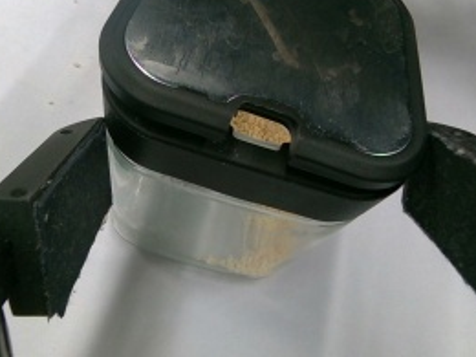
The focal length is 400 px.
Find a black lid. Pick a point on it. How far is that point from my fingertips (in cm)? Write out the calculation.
Where the fingertips would meet: pixel (253, 144), depth ≈ 11.2 cm
Black lid: pixel (251, 30), depth ≈ 10.3 cm
Ahead = object depth - fingertip depth = 10.3 - 11.2 = -0.9 cm
Right of the fingertips ≈ -0.1 cm
Down from the fingertips ≈ -3.0 cm
Total distance = √(ahead² + right² + down²) = √((-0.9)² + (-0.1)² + (-3.0)²) = 3.1 cm
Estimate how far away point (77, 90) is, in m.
0.177
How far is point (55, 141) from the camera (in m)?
0.084
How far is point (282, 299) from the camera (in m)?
0.151
